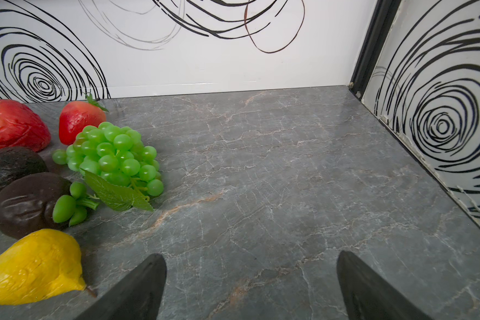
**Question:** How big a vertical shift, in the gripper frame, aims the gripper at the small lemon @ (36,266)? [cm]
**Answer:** 4.4 down

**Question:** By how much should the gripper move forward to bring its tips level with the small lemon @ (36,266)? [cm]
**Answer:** 2.8

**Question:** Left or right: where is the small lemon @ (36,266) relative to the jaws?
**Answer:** left

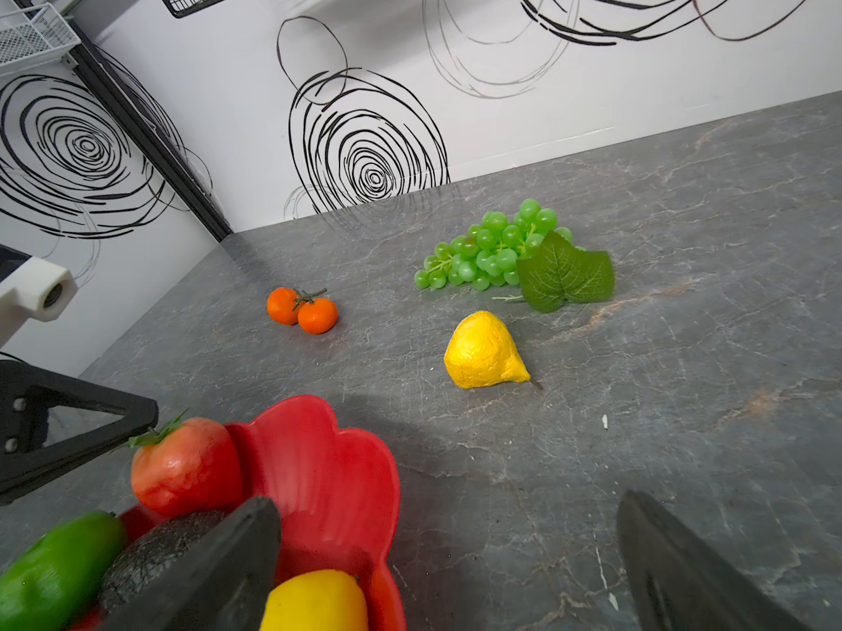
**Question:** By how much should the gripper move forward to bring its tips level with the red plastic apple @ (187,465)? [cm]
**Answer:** 10.7

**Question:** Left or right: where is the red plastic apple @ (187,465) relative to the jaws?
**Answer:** left

